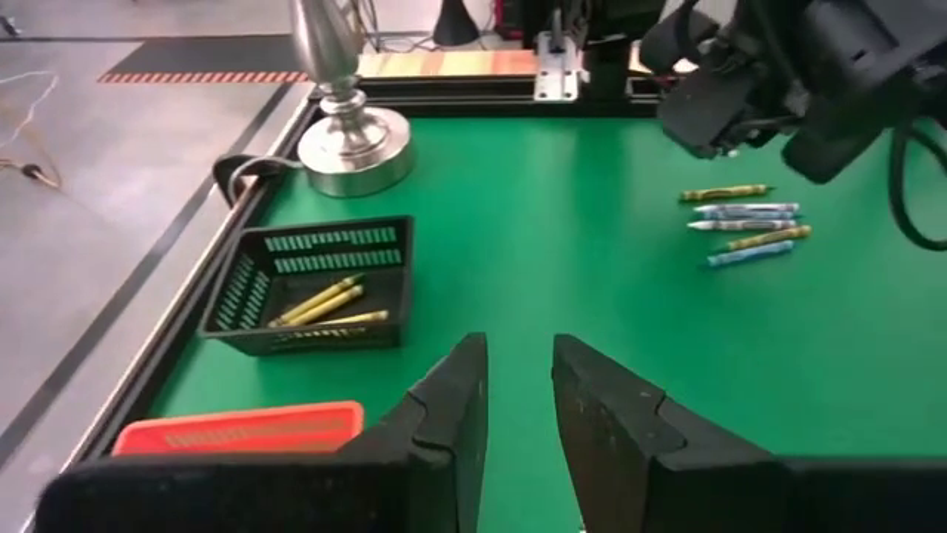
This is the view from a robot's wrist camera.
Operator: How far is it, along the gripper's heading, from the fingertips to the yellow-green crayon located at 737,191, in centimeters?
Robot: About 37.0 centimeters.
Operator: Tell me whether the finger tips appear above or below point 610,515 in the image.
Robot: Above.
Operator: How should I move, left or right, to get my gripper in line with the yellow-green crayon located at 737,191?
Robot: Right.
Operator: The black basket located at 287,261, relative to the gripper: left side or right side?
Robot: Left.
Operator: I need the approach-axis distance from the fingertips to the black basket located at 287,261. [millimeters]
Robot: About 314 millimeters.
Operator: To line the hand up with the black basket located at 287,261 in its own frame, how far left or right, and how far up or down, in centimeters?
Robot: Left 18.4 centimeters; down 8.5 centimeters.
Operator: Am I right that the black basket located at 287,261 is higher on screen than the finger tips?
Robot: Yes.
